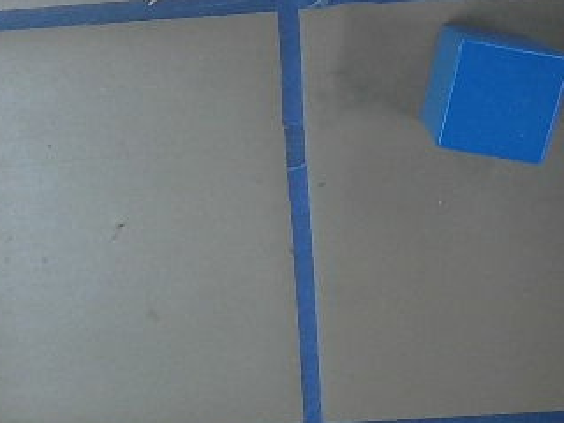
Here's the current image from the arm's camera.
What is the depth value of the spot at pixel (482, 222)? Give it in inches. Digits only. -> 16.6
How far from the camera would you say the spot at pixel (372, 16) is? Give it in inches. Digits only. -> 15.2
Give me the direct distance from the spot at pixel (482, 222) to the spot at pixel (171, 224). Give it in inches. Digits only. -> 6.3
